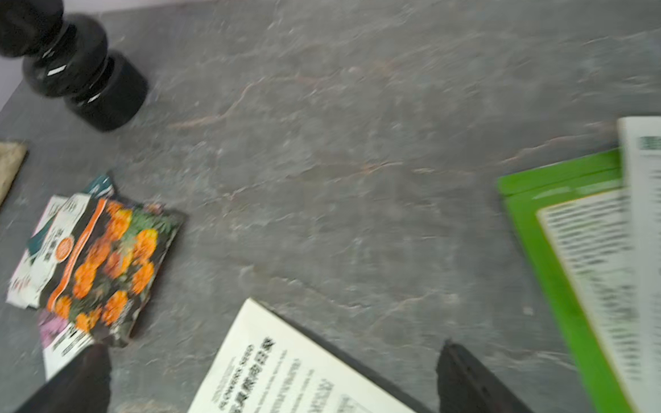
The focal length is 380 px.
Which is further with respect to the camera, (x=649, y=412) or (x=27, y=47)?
(x=27, y=47)

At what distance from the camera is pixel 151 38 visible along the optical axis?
489 mm

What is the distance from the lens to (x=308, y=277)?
29.4cm

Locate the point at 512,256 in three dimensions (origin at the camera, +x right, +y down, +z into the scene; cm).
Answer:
(10.9, 2.6, 26.3)

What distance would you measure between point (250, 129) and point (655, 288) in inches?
11.79

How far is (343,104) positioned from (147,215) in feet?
0.693

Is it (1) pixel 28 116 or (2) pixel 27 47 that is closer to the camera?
(2) pixel 27 47

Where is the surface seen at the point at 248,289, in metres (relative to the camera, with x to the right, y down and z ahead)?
(-0.066, 0.060, 0.305)

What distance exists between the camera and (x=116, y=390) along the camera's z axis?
0.304m

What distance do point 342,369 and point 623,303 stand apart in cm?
15.7

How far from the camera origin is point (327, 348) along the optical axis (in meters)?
0.273

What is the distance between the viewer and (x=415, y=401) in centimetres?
24.9

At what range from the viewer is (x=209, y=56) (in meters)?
0.434

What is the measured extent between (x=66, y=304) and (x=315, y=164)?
26.3cm

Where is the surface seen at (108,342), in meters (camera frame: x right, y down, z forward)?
(-0.186, 0.105, 0.309)

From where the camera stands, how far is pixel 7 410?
32.5 cm

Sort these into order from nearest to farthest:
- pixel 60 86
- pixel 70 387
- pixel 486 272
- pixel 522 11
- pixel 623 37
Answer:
pixel 70 387 < pixel 486 272 < pixel 623 37 < pixel 522 11 < pixel 60 86

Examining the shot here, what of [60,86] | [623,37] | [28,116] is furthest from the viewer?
[28,116]

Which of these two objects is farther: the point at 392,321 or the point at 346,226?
the point at 346,226

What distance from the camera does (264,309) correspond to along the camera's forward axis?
0.294m

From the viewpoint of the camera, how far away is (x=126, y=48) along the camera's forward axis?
50.0 centimetres

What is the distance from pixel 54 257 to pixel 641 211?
477 millimetres

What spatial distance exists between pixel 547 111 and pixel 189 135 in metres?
0.319
